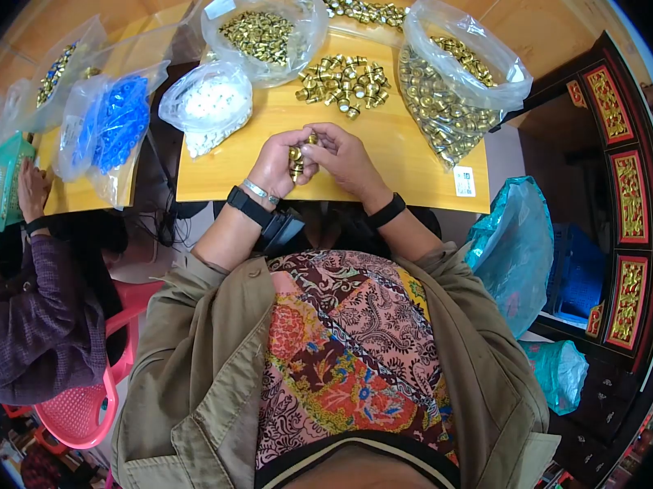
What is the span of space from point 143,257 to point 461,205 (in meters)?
1.046

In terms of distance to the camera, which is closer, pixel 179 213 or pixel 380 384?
pixel 380 384

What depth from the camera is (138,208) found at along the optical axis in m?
0.796

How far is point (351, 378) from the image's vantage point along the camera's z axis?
17.5 centimetres

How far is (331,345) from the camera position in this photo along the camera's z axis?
0.637ft

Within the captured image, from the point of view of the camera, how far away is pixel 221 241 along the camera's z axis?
0.310 meters

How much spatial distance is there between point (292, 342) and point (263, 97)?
1.319 ft

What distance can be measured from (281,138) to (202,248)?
0.183 metres

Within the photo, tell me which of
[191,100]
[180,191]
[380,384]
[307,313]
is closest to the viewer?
[380,384]

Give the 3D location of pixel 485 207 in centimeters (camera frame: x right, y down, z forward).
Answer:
(32.6, -7.7, 43.4)

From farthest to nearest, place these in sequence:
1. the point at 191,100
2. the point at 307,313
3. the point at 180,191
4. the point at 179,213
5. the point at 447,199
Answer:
the point at 179,213
the point at 447,199
the point at 180,191
the point at 191,100
the point at 307,313

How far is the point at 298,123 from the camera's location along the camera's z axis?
0.394m

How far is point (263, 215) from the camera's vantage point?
32.9 cm

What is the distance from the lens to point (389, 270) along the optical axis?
0.259m

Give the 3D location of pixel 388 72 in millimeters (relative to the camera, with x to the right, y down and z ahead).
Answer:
(126, -343, 399)

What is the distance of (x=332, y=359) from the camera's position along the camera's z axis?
7.31 inches

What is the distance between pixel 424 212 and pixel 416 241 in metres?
0.572

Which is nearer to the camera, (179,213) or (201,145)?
(201,145)

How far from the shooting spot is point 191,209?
78.3 cm

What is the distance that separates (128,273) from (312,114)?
85.7 cm

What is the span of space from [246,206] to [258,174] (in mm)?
45

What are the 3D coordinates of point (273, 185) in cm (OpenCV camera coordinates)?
(-7.0, -7.9, 32.3)
